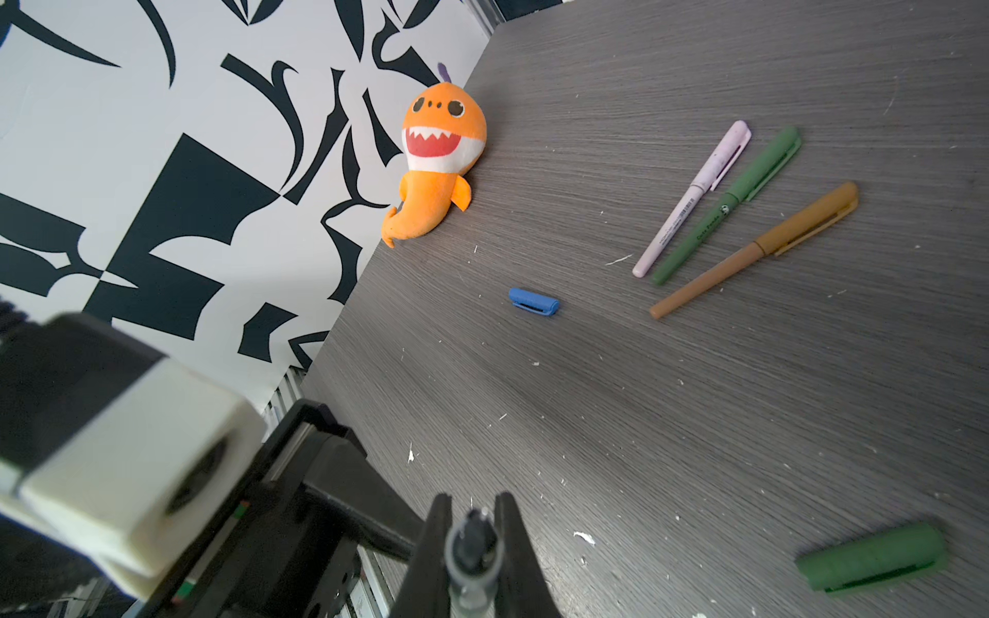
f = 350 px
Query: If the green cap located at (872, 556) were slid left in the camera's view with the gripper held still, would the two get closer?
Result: yes
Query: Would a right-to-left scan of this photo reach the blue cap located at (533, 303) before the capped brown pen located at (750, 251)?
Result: no
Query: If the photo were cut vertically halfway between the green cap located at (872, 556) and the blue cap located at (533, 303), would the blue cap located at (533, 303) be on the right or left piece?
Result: left
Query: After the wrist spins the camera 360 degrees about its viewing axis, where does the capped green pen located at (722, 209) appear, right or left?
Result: right
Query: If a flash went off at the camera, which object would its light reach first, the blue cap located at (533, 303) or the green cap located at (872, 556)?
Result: the green cap
